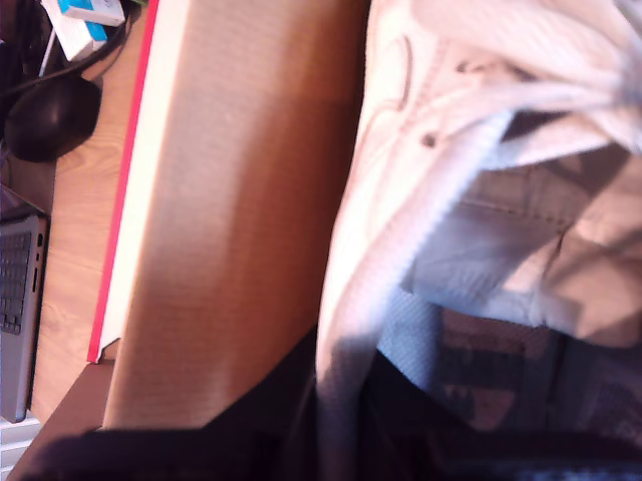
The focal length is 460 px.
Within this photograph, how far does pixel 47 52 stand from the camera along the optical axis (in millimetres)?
518

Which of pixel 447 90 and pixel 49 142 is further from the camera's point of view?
pixel 49 142

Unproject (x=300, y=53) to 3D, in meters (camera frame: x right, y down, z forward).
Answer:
(-0.009, -0.063, 0.155)

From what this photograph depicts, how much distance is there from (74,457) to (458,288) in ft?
0.430

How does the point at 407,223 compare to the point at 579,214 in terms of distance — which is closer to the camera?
the point at 407,223

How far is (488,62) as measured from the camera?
0.111 meters

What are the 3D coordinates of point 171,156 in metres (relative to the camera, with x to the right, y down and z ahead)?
(-0.046, -0.025, 0.136)

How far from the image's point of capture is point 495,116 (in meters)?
0.102

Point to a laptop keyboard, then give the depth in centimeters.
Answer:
[15,291], 52.6 centimeters

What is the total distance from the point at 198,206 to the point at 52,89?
0.409 m

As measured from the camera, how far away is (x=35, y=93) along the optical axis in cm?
46.9

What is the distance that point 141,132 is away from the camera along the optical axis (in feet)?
1.072

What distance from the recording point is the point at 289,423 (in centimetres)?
7.9

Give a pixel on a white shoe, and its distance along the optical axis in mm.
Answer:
[421, 200], 95 mm

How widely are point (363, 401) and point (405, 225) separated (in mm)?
37

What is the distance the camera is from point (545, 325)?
0.161 m

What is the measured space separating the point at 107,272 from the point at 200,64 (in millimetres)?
244

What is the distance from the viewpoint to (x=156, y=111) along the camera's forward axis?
0.325m

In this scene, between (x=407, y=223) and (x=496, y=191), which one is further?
(x=496, y=191)
